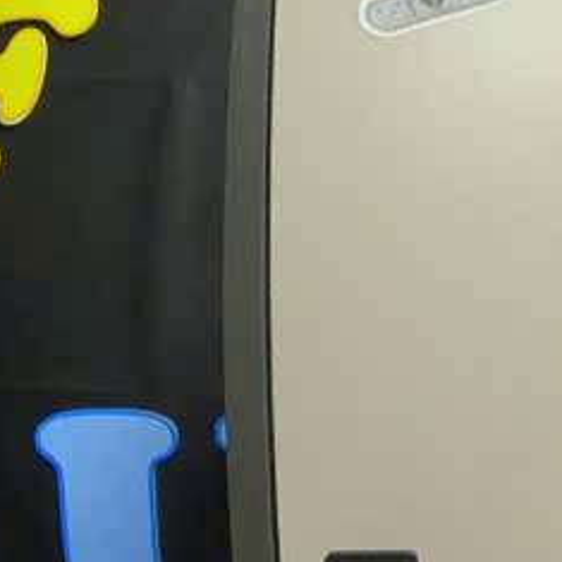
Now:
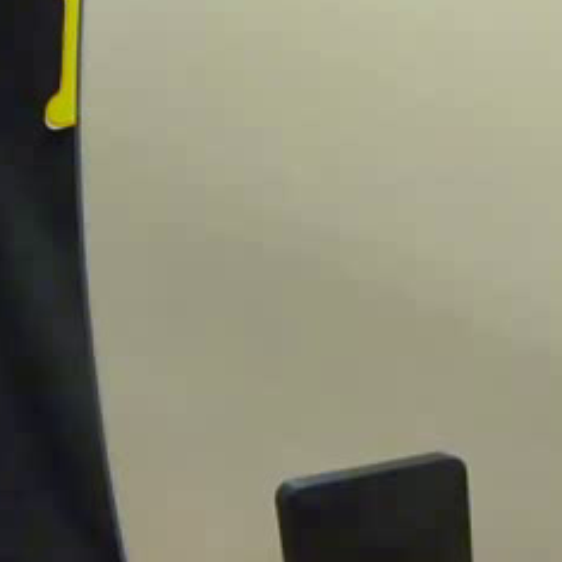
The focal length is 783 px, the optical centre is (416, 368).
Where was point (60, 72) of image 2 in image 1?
out of view
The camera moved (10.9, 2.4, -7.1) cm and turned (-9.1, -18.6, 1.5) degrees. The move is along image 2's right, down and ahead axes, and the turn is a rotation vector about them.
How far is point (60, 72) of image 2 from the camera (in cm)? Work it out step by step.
In image 1: out of view, so can't triangulate
Depth by eye: about 88.6 cm
